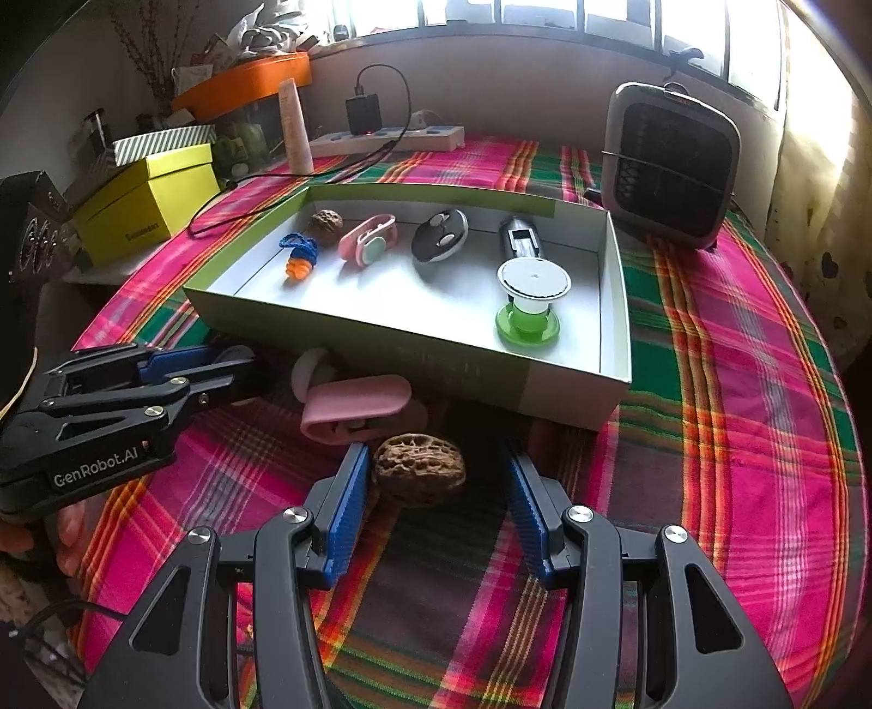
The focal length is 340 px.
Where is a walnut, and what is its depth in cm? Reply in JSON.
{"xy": [418, 468], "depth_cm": 10.3}
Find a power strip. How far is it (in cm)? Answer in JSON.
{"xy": [380, 137], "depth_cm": 40.5}
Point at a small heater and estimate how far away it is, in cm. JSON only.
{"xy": [670, 167], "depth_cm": 17.8}
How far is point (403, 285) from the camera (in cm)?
19.8
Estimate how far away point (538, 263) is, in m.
0.151
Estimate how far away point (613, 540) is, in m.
0.064
